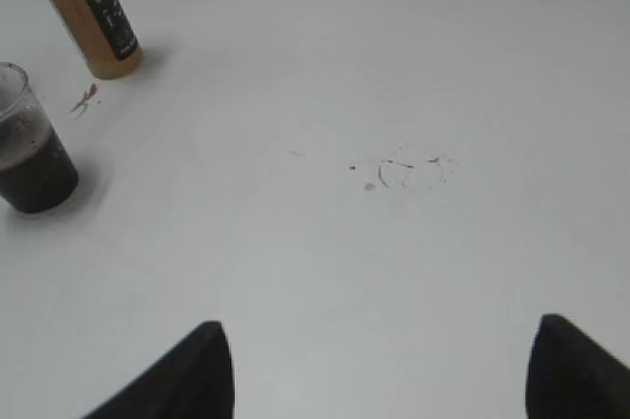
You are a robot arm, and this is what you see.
What's the remaining forward stroke to the cup at pixel (30, 140) (mm)? Tell me briefly. The cup at pixel (30, 140) is 310 mm ahead.
Test item: indicate whether the cup at pixel (30, 140) is located left or right of the gripper. Tell me briefly. From what I can see, left.
